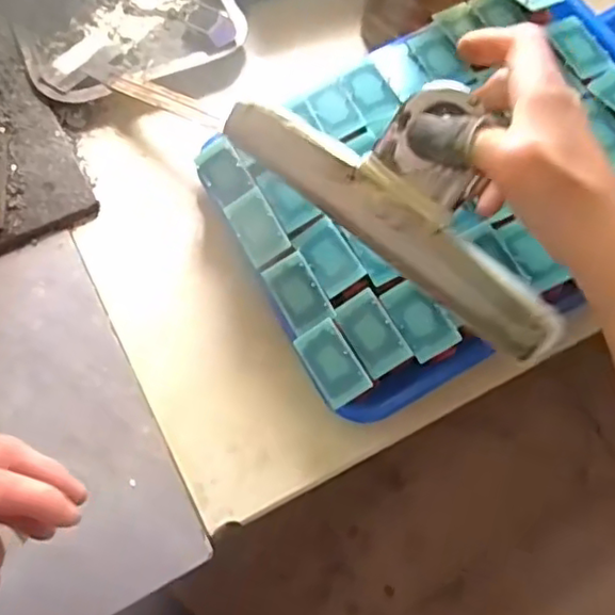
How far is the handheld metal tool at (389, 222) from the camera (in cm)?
38.4
